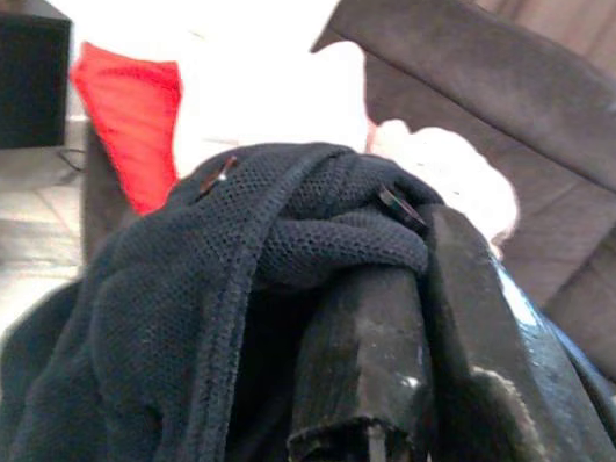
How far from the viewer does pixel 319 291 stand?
71mm

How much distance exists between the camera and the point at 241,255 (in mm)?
68

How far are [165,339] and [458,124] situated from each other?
1019 mm

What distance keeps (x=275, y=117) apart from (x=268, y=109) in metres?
0.02

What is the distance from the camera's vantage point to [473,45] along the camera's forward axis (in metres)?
1.00

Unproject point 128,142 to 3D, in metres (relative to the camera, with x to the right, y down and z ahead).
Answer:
(-0.285, -0.140, 0.767)

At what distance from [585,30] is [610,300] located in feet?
2.10

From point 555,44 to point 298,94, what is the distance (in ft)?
1.96

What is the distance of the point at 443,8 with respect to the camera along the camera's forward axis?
1.05 m

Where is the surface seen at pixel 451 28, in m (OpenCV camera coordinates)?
(0.315, -0.441, 1.024)

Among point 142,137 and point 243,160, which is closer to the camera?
point 243,160

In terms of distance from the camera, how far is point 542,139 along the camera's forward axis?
3.051 ft

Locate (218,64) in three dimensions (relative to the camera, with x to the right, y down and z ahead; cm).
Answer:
(-13.0, -24.4, 70.5)

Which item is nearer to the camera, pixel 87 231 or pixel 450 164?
pixel 450 164

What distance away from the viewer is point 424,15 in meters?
1.06

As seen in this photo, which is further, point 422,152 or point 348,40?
point 348,40

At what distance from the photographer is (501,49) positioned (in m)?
0.98

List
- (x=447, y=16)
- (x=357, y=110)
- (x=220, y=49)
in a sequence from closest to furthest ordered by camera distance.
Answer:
(x=220, y=49), (x=357, y=110), (x=447, y=16)

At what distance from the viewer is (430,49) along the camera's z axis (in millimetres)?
1031

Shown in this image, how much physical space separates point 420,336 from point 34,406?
0.313 feet

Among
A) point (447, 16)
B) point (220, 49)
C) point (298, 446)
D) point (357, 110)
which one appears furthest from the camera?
point (447, 16)

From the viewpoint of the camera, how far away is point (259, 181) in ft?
0.25

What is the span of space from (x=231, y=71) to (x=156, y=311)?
2.257ft
